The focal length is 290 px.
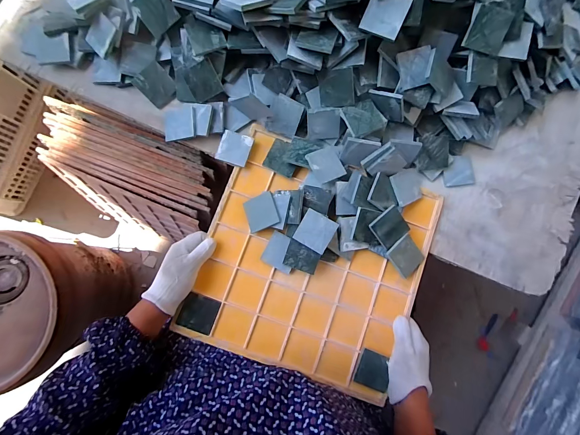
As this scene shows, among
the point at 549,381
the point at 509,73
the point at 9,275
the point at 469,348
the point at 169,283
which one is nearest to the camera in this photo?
the point at 169,283

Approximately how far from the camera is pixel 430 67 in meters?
0.391

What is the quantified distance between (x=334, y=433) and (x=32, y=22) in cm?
69.2

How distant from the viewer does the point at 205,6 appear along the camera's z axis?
403mm

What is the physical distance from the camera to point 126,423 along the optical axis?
0.332m

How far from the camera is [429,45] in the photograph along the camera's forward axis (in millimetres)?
400

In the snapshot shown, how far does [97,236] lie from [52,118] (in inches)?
16.76

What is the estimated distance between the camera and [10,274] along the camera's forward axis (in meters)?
0.538

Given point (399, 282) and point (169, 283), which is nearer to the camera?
point (169, 283)

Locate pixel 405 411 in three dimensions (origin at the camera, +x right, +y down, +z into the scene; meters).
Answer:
(0.147, 0.247, 0.372)

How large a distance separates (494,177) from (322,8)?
14.81 inches

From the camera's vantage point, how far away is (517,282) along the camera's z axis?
0.459m

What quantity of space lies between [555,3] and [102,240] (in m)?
1.121

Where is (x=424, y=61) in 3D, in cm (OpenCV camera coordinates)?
(18.5, -21.5, 40.2)

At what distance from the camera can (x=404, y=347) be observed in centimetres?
39.8

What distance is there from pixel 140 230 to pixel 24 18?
1.837 feet

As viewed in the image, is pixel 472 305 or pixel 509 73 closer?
pixel 509 73

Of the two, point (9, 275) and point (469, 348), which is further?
point (469, 348)

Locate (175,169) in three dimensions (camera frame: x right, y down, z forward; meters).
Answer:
(-0.240, -0.101, 0.608)

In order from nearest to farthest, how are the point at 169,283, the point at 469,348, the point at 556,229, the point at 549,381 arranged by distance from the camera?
the point at 169,283 < the point at 556,229 < the point at 549,381 < the point at 469,348

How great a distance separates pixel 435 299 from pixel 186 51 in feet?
3.213

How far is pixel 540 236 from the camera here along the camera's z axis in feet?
1.547

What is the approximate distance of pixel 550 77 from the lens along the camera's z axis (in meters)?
0.481
